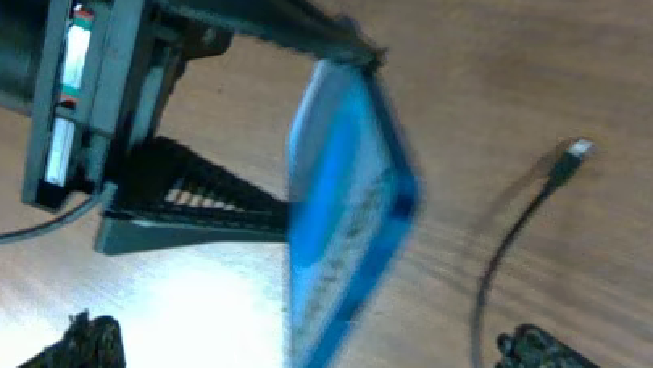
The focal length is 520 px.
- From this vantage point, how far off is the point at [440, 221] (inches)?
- 12.4 in.
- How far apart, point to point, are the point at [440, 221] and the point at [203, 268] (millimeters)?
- It's about 209 mm.
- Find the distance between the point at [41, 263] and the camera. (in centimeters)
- 57.9 cm from the camera.
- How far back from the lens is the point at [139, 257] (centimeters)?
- It's roughly 48.0 cm from the lens.
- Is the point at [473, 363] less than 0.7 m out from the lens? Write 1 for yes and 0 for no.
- 1
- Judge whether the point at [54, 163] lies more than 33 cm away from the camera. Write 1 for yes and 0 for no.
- 0
